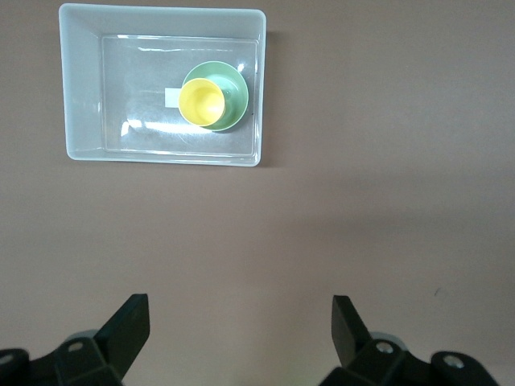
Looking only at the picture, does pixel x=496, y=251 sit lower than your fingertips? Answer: No.
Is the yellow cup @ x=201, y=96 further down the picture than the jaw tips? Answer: No.
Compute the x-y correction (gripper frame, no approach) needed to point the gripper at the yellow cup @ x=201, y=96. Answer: Shift 8.9 cm left and 19.7 cm up.
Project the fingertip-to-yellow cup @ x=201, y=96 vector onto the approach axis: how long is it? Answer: 37.7 cm ahead.
